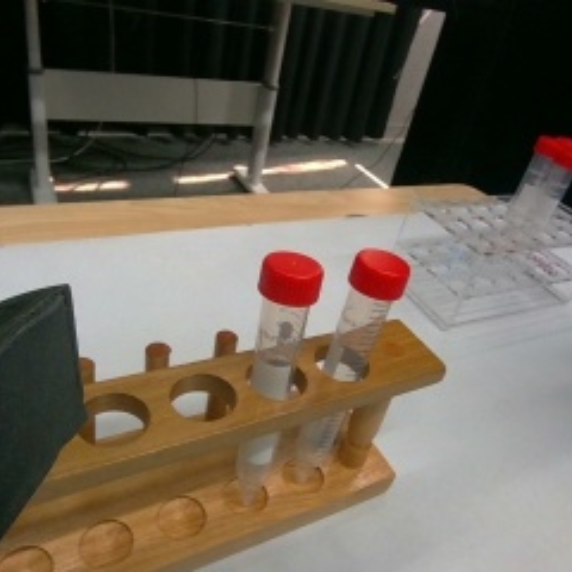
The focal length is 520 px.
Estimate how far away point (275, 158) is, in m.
2.30
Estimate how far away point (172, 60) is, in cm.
201.8
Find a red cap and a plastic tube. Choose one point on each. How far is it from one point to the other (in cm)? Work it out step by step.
Red cap: at (291, 270), depth ≈ 16.9 cm
Plastic tube: at (380, 270), depth ≈ 18.2 cm
Offset in the image plane ≈ 3.1 cm
Depth offset = 18.2 − 16.9 = 1.3 cm
Total distance = √(offset in the image plane² + depth offset²) = √(3.1² + 1.3²) = 3.4 cm
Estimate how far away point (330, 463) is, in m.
0.25
